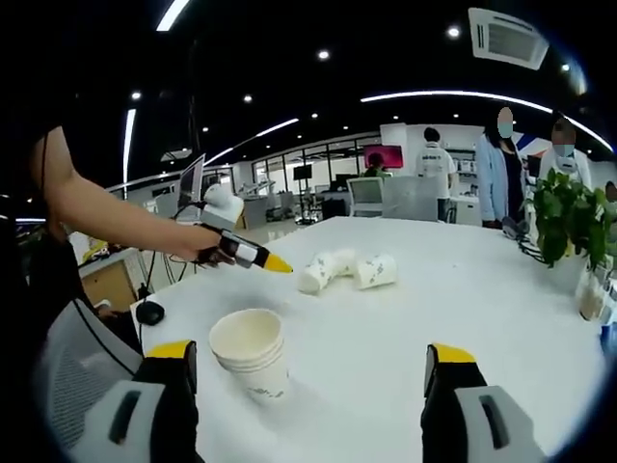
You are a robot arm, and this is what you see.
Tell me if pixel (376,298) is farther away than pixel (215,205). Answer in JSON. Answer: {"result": true}
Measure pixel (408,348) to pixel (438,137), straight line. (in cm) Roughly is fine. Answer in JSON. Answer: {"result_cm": 255}
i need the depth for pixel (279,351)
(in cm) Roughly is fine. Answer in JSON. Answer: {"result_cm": 16}
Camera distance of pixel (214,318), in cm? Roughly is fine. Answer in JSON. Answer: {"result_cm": 36}
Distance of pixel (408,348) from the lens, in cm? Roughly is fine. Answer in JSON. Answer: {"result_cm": 24}
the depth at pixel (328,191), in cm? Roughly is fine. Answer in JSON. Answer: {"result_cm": 470}
